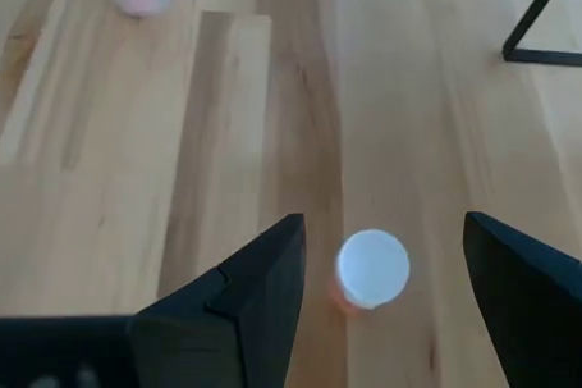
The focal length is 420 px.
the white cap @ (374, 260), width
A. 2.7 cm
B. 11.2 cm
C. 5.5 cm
A
